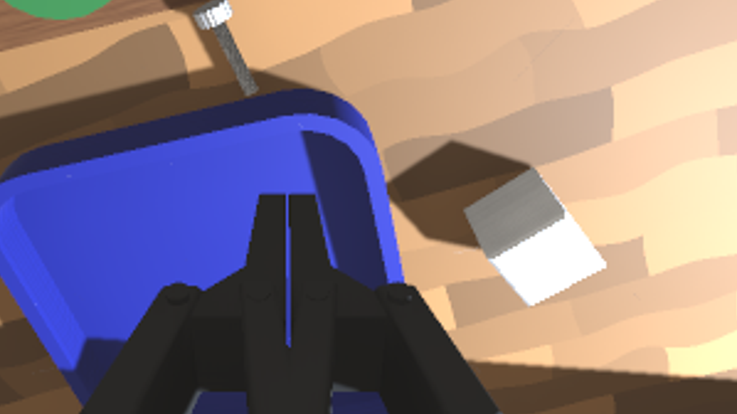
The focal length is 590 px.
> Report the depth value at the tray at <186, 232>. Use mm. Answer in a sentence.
From the lens, the tray at <186, 232> is about 278 millimetres away.
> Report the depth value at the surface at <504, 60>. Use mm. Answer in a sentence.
From the lens, the surface at <504, 60> is about 252 millimetres away.
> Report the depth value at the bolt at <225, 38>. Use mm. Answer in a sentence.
From the lens, the bolt at <225, 38> is about 219 millimetres away.
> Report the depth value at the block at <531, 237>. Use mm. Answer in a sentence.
From the lens, the block at <531, 237> is about 261 millimetres away.
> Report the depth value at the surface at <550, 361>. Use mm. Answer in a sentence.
From the lens, the surface at <550, 361> is about 367 millimetres away.
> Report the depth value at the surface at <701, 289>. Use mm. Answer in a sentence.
From the lens, the surface at <701, 289> is about 346 millimetres away.
